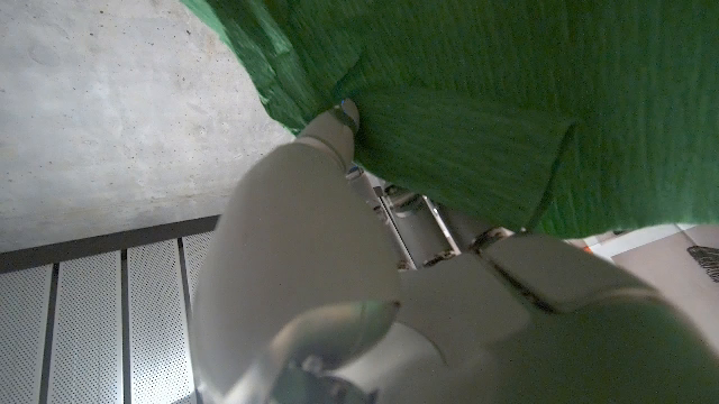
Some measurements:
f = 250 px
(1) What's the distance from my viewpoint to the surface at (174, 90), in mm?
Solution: 749
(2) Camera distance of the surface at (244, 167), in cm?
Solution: 111.6
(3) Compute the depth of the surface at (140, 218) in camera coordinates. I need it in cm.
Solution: 108.4
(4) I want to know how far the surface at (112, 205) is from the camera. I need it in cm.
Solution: 97.8
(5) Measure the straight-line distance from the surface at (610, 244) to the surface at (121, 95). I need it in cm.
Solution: 116.5
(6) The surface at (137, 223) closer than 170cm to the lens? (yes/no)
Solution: Yes
